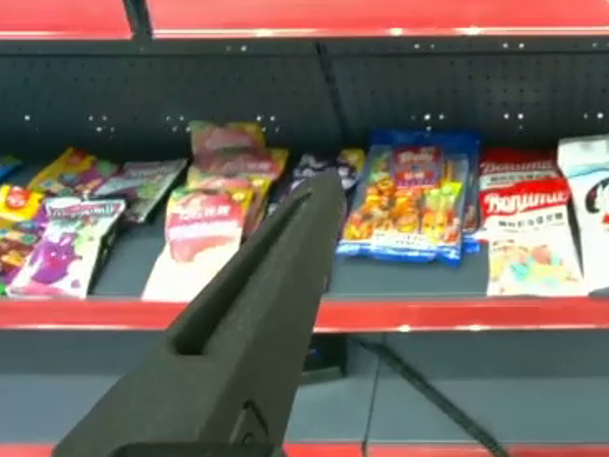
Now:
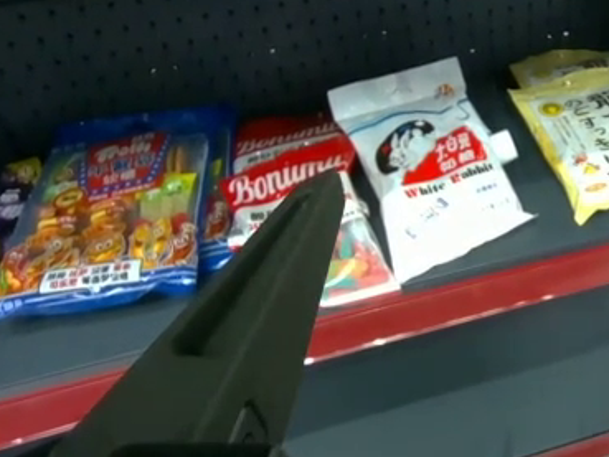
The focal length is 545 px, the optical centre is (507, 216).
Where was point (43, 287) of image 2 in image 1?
[372, 240]
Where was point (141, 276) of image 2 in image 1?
[429, 247]
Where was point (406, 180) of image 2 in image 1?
[604, 220]
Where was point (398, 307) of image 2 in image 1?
[583, 307]
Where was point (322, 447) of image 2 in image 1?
[472, 391]
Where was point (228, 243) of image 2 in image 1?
[477, 235]
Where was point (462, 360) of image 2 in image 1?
[587, 355]
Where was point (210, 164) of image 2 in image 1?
[468, 177]
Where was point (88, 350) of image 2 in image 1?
[392, 286]
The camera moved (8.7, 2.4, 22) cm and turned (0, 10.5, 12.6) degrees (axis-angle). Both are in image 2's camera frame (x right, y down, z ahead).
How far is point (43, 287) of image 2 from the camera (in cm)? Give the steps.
Match in image 1: (372, 240)
Lens distortion: small
Corrected for the turn = (372, 240) rotated by (0, -10.5, -12.6) degrees = (270, 284)
Shift in x = 270 − 43 = 227 px
Pixels from centre = 270 − 507 = -237 px
Depth = (focal length × move right − pixels from centre × move ahead) / shift = (545 × 8.7 − (-237) × 22) / 227 = (4741.5 − (-5214)) / 227 = 9955.5 / 227 = 43.9 cm
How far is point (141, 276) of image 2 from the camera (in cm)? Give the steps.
Match in image 1: (429, 247)
Lens distortion: small
Corrected for the turn = (429, 247) rotated by (0, -10.5, -12.6) degrees = (333, 277)
Shift in x = 333 − 141 = 192 px
Pixels from centre = 333 − 507 = -174 px
Depth = (focal length × move right − pixels from centre × move ahead) / shift = (545 × 8.7 − (-174) × 22) / 192 = (4741.5 − (-3828)) / 192 = 8569.5 / 192 = 44.6 cm
